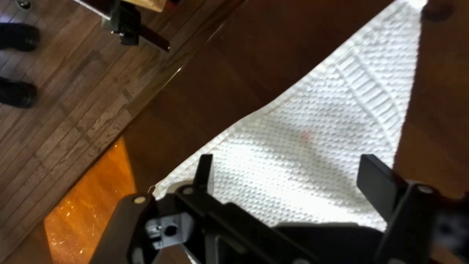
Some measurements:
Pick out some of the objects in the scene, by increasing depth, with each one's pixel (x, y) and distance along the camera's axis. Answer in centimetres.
1. white textured towel: [296, 158]; 20.7 cm
2. black metal clamp: [124, 20]; 29.9 cm
3. black shoe: [20, 37]; 112.3 cm
4. black shoe: [22, 94]; 115.0 cm

